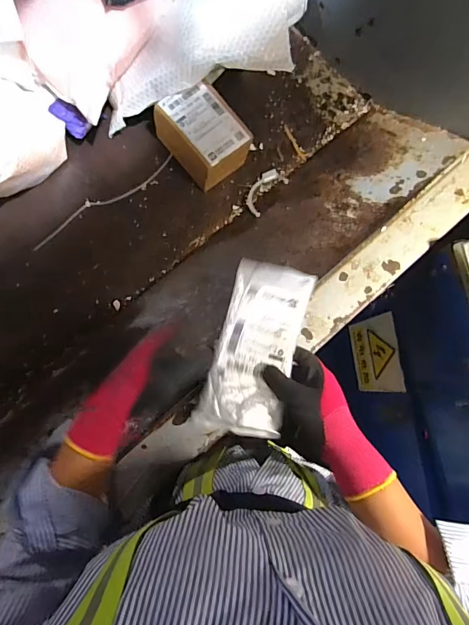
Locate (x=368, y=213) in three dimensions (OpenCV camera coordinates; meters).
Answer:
(0.196, -0.147, 0.598)

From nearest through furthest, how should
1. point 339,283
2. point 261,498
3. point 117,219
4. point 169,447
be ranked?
point 261,498 < point 169,447 < point 339,283 < point 117,219

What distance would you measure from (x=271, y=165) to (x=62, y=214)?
0.355 meters

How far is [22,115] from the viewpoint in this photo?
21.75 inches

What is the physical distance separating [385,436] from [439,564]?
18.35 inches

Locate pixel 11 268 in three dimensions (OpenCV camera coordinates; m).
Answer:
(-0.346, -0.069, 0.595)

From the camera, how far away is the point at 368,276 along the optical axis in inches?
22.43

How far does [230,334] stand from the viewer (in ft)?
1.629

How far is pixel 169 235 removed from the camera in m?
0.642

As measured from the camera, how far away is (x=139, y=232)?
2.089 ft

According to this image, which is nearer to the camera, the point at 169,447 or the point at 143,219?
the point at 169,447

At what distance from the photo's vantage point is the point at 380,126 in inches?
27.01

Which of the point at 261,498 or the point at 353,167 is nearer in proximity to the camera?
the point at 261,498

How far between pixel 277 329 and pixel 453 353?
0.292 metres

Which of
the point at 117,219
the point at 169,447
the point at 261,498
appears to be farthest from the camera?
the point at 117,219

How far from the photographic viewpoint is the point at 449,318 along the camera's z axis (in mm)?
602

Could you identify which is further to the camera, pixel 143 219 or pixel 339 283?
pixel 143 219

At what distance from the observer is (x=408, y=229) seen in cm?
59.3

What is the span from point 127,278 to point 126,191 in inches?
5.79

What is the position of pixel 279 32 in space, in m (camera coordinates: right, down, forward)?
(0.058, -0.369, 0.524)

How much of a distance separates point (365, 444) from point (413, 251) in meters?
0.307

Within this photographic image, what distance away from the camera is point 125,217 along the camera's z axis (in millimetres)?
635

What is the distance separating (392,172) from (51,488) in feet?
2.048
